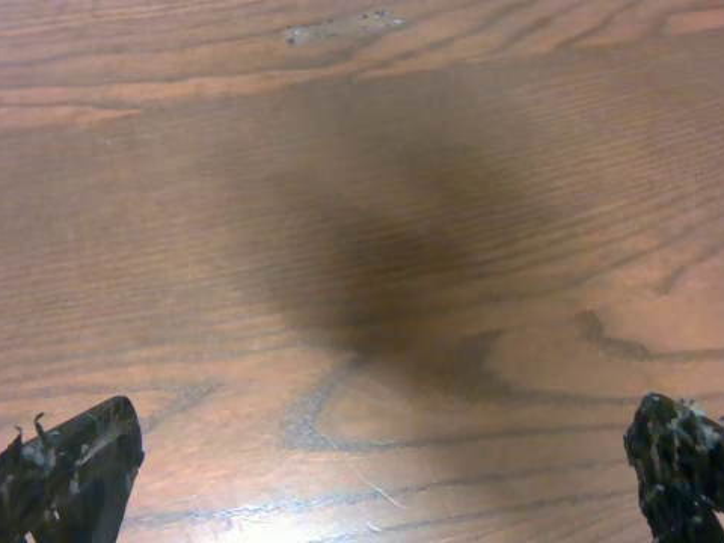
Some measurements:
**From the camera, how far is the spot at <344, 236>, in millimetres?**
290 mm

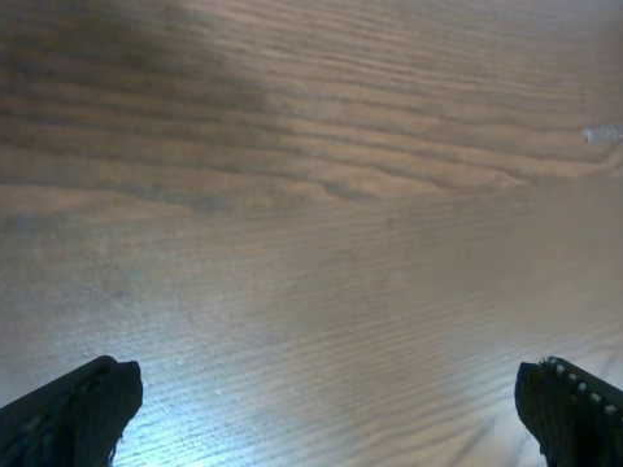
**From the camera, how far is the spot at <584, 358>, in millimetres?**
381 mm

